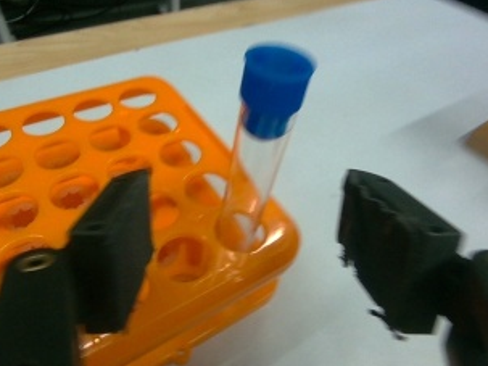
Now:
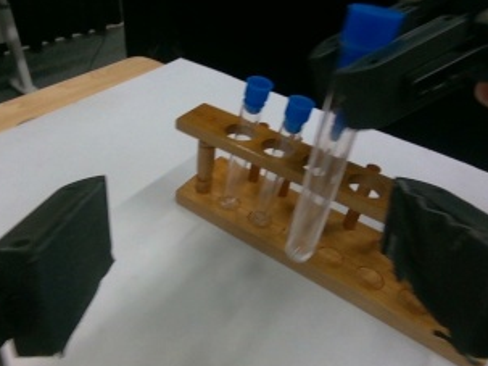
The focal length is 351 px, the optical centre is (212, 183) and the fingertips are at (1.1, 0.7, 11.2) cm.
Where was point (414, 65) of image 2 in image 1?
out of view
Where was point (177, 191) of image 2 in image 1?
[473, 132]
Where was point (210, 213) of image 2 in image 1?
out of view
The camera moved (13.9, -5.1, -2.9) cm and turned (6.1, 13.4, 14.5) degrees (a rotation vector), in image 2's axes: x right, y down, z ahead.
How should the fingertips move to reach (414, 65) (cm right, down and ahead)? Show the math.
Same point in image 1: out of view, so can't triangulate
Estimated depth ≈ 10.7 cm
Right of the camera = (x − centre x) × depth / focal length = (414 − 212) × 10.7 / 351 = 6.2 cm
Down from the camera = (y − centre y) × depth / focal length = (65 − 183) × 10.7 / 351 = -3.6 cm
From the fingertips = (right, down, depth) − fingertips = (6.2, -3.6, 10.7) − (1.1, 0.7, 11.2) = (5.1, -4.3, -0.5) cm
Between the fingers? no
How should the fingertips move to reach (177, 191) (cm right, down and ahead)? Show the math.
Same point in image 1: (473, 132)
Lens distortion: small
With the camera's turn undone = (473, 132) rotated by (-6.1, -13.4, -14.5) degrees = (347, 128)
Disparity in x = 347 − 177 = 170 px
Pixels from centre = 347 − 212 = 135 px
Depth = (focal length × move right − pixels from centre × move ahead) / disparity = (351 × 13.9 − 135 × (-2.9)) / 170 = (4878.9 − (-391.5)) / 170 = 5270.4 / 170 = 31.0 cm
Right of the camera = (x − centre x) × depth / focal length = (177 − 212) × 31.0 / 351 = -3.1 cm
Down from the camera = (y − centre y) × depth / focal length = (191 − 183) × 31.0 / 351 = 0.7 cm
From the fingertips = (right, down, depth) − fingertips = (-3.1, 0.7, 31.0) − (1.1, 0.7, 11.2) = (-4.2, 0.0, 19.8) cm
Between the fingers? no
